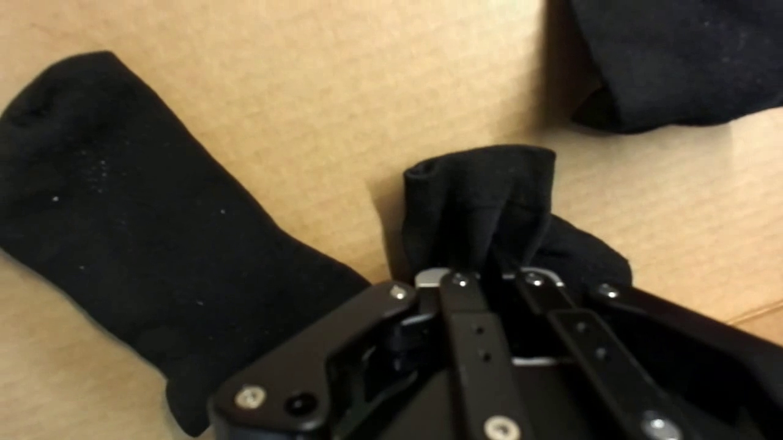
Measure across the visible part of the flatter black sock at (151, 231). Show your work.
Real size ~ 7.2 cm
Edges: (78, 305), (218, 164)
Size in the image = sqrt((218 - 78)**2 + (305 - 164)**2) = 199 px
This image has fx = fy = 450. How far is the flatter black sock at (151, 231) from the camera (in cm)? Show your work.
Depth = focal length * real size / size in the image = 450 * 7.2 / 199 = 16.3 cm
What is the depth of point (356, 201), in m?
0.176
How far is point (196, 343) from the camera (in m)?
0.170
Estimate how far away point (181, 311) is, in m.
0.166
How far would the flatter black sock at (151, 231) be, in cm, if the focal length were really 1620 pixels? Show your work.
Depth = focal length * real size / size in the image = 1620 * 7.2 / 199 = 58.6 cm
